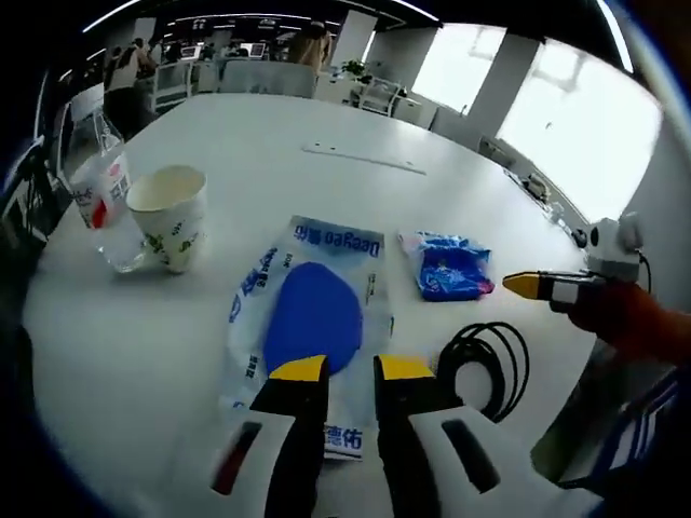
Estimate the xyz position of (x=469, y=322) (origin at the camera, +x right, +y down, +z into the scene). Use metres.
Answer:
(0.136, 0.076, 0.234)

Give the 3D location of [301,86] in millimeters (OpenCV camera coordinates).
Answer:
(-226, -758, 791)

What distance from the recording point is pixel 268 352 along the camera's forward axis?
146 millimetres

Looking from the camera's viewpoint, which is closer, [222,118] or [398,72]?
[222,118]

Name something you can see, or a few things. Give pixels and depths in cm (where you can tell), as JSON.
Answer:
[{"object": "smaller blue crinkled packet", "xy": [451, 268], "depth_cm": 27.4}, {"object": "clear plastic bottle", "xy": [99, 194]}, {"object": "coiled black cable", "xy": [483, 368]}, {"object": "paper cup", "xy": [170, 217], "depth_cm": 12.0}]

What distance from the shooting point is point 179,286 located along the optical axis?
160 millimetres

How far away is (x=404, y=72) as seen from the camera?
3.456m

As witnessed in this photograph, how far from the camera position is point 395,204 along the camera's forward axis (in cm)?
35.3

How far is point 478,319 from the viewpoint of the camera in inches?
9.45

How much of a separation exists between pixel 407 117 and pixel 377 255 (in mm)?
3499

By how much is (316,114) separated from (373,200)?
1.559 ft

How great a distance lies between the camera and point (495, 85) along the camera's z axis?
1.888 m

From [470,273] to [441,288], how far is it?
0.070 metres

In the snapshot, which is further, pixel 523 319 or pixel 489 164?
pixel 489 164

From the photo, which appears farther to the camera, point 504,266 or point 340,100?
point 340,100

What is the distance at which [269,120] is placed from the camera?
485 millimetres

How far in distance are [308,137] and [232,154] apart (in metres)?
0.189

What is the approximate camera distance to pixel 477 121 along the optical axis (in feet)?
7.543
